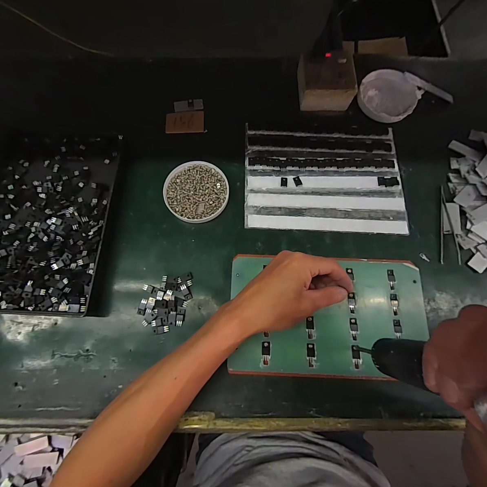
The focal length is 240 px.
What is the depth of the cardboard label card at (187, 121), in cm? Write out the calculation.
Endpoints: (165, 122), (204, 121)
Real size ≈ 6.7 cm
Apparent size = √((204 - 165)² + (122 - 121)²) = 39 px
Depth = focal length · real size / apparent size = 240 · 6.7 / 39 = 41.2 cm
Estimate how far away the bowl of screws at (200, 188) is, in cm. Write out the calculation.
Endpoints: (162, 192), (229, 192)
Real size ≈ 10.4 cm
Apparent size = 229 - 162 = 67 px
Depth = focal length · real size / apparent size = 240 · 10.4 / 67 = 37.3 cm
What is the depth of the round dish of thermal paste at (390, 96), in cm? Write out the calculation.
Endpoints: (357, 92), (423, 92)
Real size ≈ 11.7 cm
Apparent size = 423 - 357 = 66 px
Depth = focal length · real size / apparent size = 240 · 11.7 / 66 = 42.5 cm
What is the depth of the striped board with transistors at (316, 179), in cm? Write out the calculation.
Endpoints: (244, 177), (401, 181)
Real size ≈ 24.9 cm
Apparent size = √((401 - 244)² + (181 - 177)²) = 157 px
Depth = focal length · real size / apparent size = 240 · 24.9 / 157 = 38.1 cm
